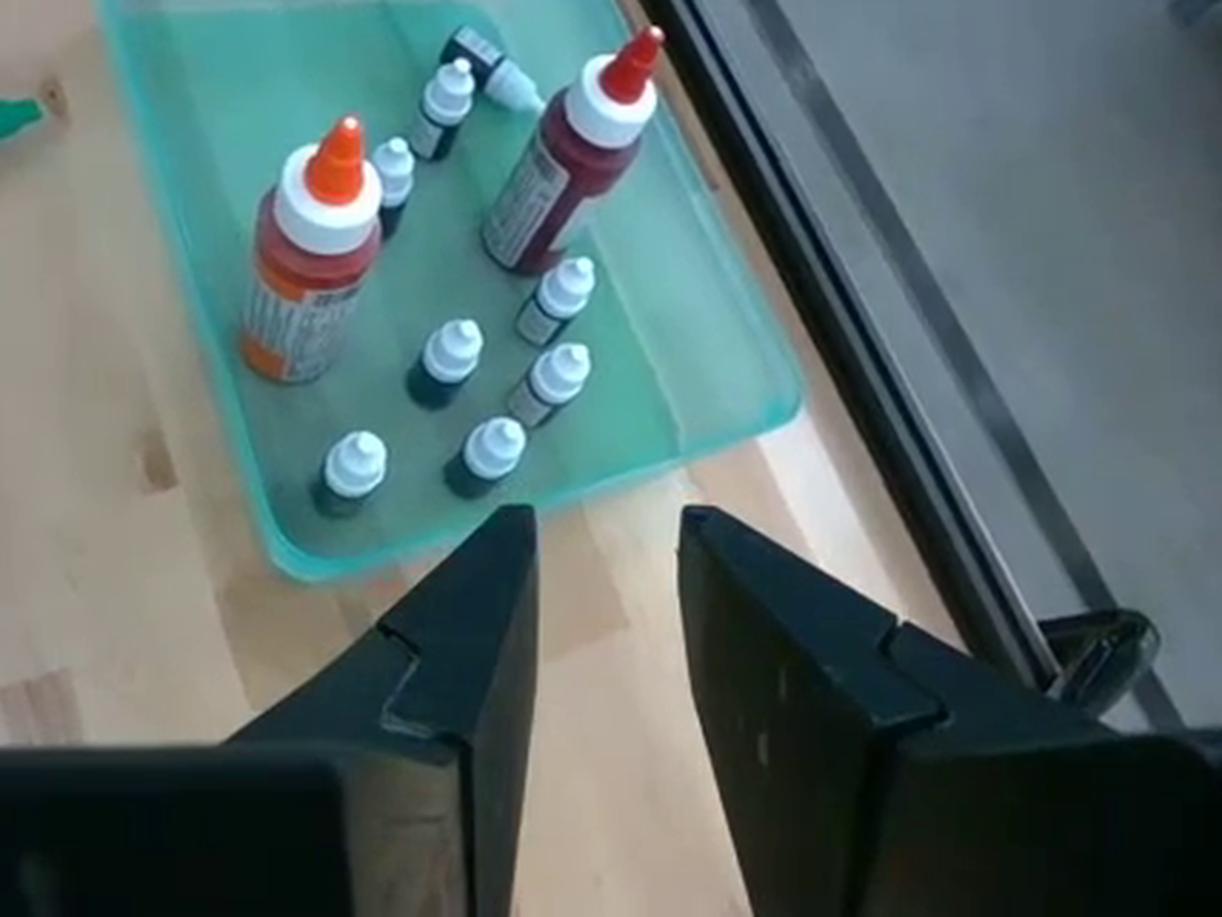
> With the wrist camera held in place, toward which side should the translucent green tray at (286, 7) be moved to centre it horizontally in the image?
Right.
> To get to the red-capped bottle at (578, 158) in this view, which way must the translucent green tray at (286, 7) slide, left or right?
Right.
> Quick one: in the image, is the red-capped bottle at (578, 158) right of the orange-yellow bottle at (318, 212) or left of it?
Right.
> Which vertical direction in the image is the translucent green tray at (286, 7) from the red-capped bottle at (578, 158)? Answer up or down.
Up.
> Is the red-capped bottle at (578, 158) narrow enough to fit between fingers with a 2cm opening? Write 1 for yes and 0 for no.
0
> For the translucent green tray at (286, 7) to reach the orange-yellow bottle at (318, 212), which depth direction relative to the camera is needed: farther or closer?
Closer.
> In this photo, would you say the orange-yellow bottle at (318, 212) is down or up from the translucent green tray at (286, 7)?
Down.
